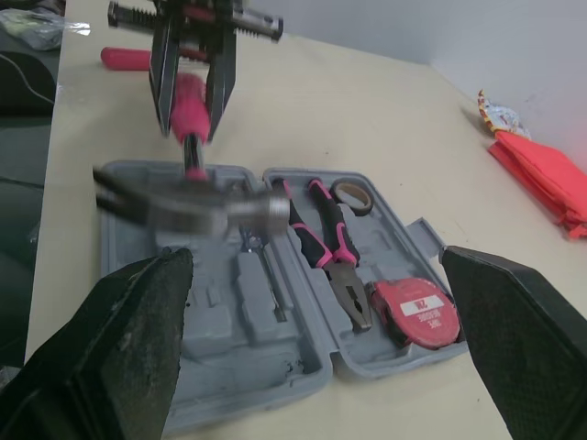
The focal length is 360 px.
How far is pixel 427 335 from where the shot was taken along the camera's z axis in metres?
0.24

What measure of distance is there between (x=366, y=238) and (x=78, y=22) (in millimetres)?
468

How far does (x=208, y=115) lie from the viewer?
21.0cm

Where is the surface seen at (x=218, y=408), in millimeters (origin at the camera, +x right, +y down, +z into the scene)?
(-36, 94, 177)

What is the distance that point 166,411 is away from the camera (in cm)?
7.6

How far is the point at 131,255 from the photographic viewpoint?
232 millimetres

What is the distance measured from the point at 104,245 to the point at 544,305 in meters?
0.23

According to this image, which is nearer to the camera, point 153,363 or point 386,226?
point 153,363

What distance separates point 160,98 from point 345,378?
19.8 centimetres

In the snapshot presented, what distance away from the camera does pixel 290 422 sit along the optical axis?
199 millimetres

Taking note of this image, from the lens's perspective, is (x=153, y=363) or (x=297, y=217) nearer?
(x=153, y=363)

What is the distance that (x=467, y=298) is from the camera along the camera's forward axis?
0.09 metres

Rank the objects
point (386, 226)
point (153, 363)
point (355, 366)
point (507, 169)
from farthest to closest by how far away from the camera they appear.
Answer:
point (507, 169), point (386, 226), point (355, 366), point (153, 363)

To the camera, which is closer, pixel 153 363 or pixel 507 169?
pixel 153 363

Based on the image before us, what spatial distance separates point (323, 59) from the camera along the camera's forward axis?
26.99 inches

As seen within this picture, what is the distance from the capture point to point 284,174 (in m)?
0.34

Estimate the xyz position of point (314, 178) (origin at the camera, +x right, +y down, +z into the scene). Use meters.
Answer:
(0.021, -0.038, 0.348)

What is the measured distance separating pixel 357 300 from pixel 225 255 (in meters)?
0.10

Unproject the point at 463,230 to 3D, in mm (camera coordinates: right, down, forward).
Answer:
(193, 14, 403)

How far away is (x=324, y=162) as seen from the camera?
1.350 feet

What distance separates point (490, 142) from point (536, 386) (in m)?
0.69

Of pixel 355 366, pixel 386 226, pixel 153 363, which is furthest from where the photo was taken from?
pixel 386 226

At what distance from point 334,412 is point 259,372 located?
5.2cm
